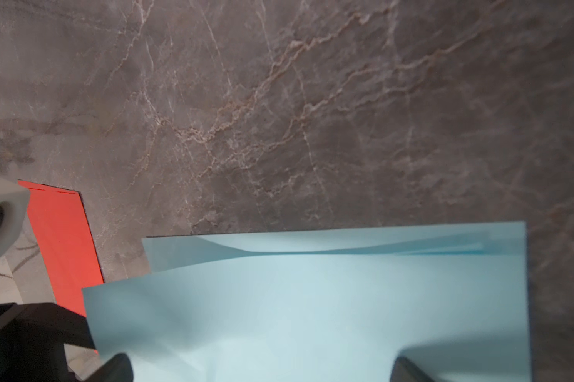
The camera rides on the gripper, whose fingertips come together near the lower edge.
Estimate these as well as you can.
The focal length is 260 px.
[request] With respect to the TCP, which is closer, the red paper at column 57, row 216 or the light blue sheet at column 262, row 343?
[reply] The light blue sheet.
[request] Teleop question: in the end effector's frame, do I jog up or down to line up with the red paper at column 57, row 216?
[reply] Down.
